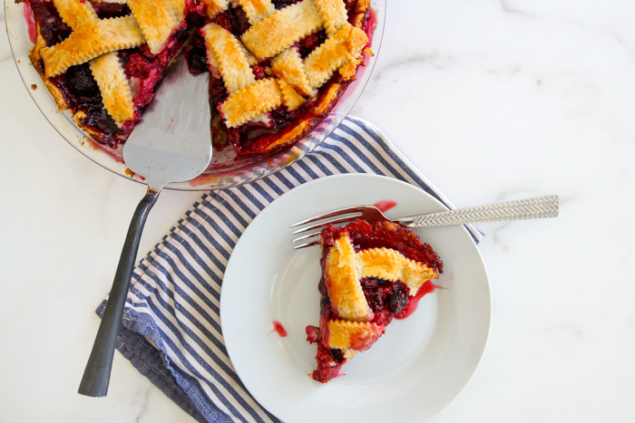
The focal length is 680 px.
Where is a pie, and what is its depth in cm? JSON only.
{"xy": [366, 287], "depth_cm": 49.6}
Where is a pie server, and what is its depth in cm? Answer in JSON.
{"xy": [158, 164], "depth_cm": 46.7}
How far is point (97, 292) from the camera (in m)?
0.538
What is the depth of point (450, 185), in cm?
54.2
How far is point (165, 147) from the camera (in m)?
0.468
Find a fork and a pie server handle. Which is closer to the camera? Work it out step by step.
Fork: pixel (433, 219), depth ≈ 49.8 cm
Pie server handle: pixel (114, 306), depth ≈ 45.1 cm
Depths: 45.1 < 49.8
Closer: pie server handle
